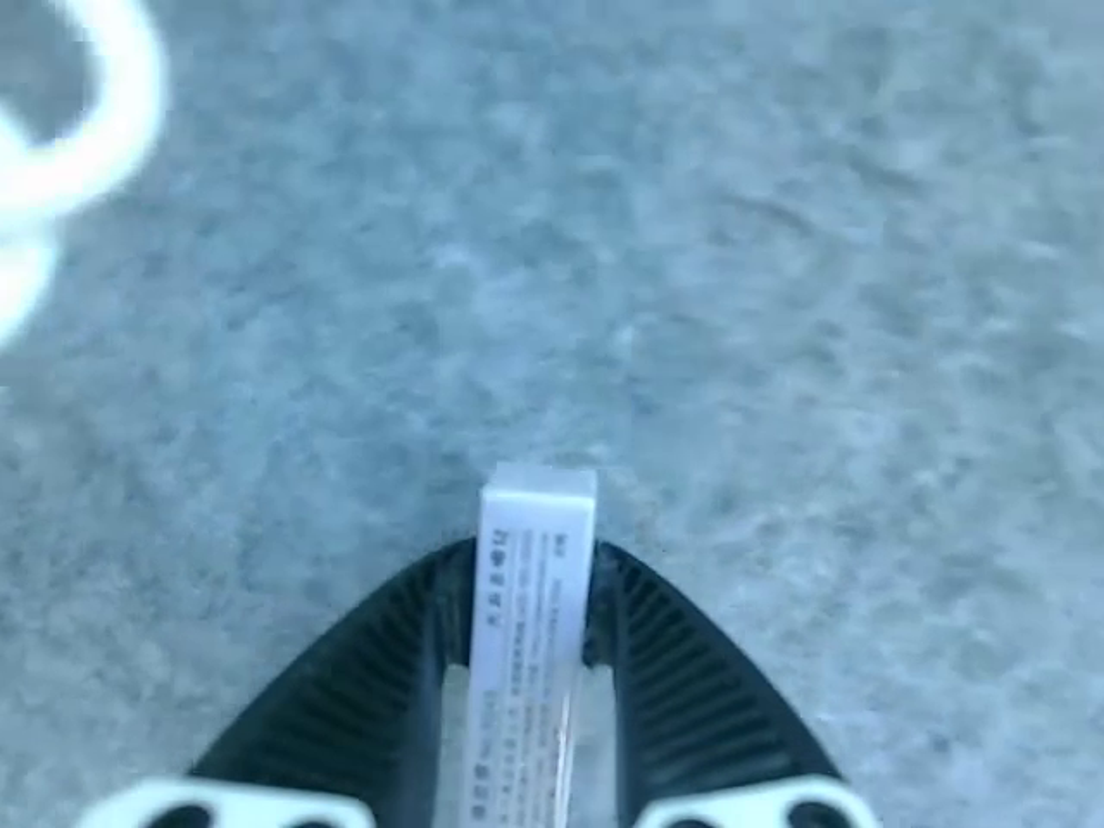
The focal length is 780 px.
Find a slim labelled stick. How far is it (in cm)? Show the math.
Position in the image: (539, 520)
Opposite edges: (472, 644), (582, 652)
Apparent size = √((582 − 472)² + (652 − 644)²) = 110 px
True size ≈ 1.7 cm
Depth = focal length × true size ÷ apparent size = 780 × 1.7 ÷ 110 = 12.1 cm
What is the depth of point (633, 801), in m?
0.08
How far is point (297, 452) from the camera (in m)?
0.14
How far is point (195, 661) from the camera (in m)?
0.15
